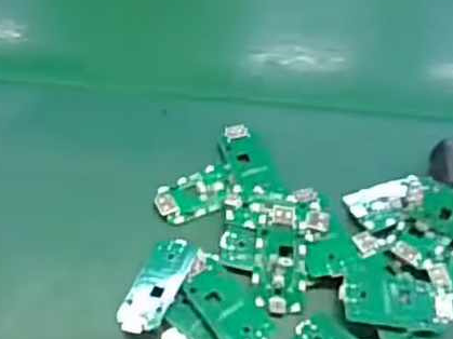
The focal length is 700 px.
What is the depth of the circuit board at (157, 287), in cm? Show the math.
Endpoints: (183, 239), (129, 334)
Physical size ~ 6.5 cm
Size in the image = sqrt((183 - 129)**2 + (334 - 239)**2) = 109 px
Depth = focal length * physical size / size in the image = 700 * 6.5 / 109 = 41.7 cm
